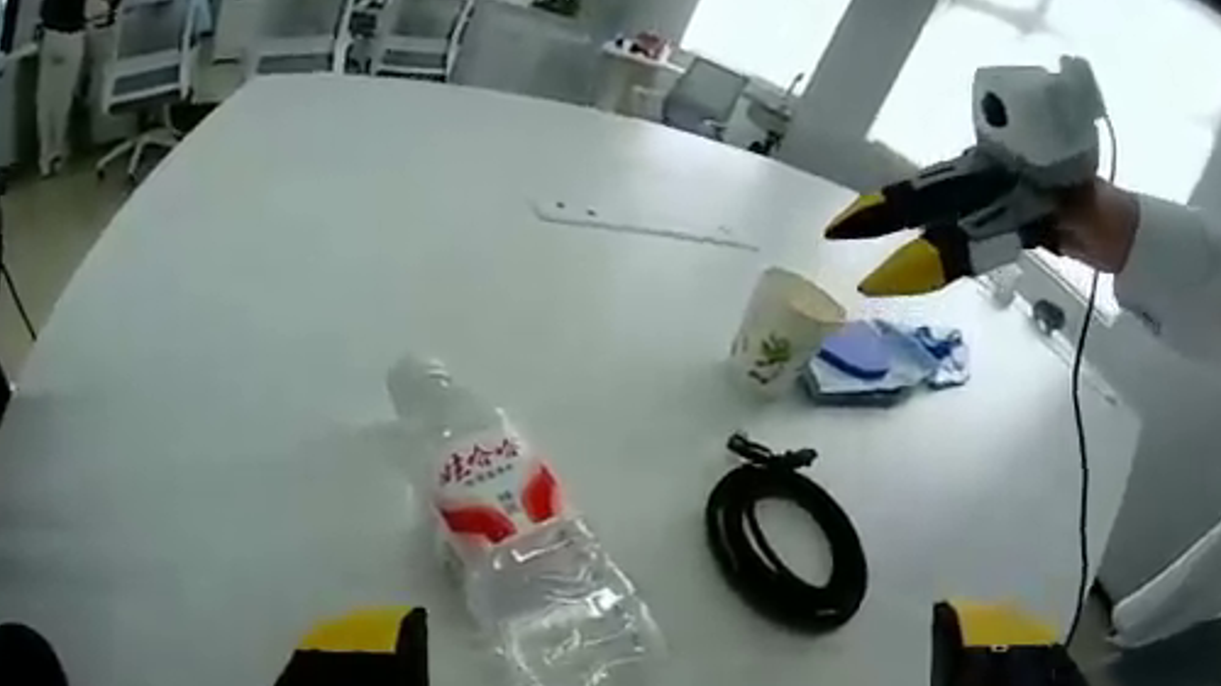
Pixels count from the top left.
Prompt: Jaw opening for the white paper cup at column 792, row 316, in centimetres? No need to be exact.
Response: Approx. 6 cm

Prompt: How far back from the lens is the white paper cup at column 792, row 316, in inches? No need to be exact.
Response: Approx. 13 in

